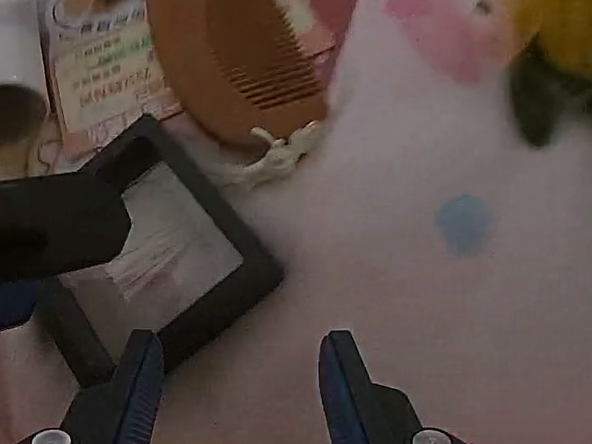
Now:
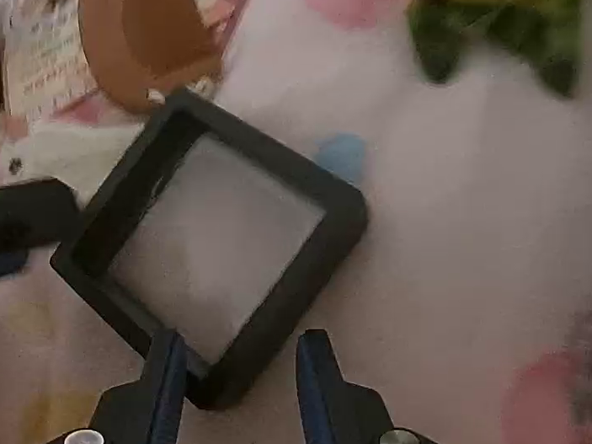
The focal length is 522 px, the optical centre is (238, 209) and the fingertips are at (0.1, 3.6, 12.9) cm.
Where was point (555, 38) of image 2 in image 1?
out of view
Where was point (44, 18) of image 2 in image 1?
[97, 17]
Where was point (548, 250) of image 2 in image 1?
out of view
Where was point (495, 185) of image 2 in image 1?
[591, 254]
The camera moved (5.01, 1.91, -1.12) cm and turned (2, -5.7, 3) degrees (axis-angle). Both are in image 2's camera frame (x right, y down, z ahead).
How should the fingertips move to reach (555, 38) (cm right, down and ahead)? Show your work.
Same point in image 1: out of view, so can't triangulate
Depth ≈ 12.9 cm
Right of the camera ≈ 9.5 cm
Down from the camera ≈ -5.1 cm
From the fingertips = (right, down, depth) - fingertips = (9.5, -5.1, 12.9) - (0.1, 3.6, 12.9) = (9.4, -8.7, 0.0) cm
Would the fingertips close on that exact spot? no
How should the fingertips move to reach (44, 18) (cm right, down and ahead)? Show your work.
Same point in image 1: (97, 17)
Lens distortion: too large to triangulate
Depth ≈ 22.6 cm
Right of the camera ≈ -9.3 cm
Down from the camera ≈ -9.1 cm
From the fingertips = (right, down, depth) - fingertips = (-9.3, -9.1, 22.6) - (0.1, 3.6, 12.9) = (-9.4, -12.7, 9.7) cm
Would the fingertips close on that exact spot? no
